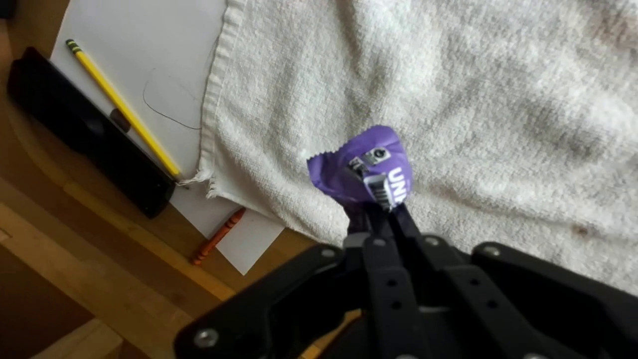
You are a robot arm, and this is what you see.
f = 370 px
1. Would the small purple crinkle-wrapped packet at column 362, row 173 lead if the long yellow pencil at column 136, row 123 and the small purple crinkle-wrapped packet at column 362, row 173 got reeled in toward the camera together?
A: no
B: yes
B
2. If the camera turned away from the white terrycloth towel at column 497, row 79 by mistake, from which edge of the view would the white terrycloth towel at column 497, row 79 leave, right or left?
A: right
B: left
A
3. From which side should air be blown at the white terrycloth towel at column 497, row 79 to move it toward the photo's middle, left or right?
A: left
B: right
B
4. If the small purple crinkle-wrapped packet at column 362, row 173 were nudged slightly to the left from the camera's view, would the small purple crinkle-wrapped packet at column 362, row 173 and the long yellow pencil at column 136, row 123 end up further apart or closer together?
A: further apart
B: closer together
B
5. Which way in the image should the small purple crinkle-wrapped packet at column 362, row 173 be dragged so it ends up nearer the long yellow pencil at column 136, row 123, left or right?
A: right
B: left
B
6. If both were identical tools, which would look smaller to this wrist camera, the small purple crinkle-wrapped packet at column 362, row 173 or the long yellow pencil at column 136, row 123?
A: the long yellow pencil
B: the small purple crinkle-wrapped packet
A
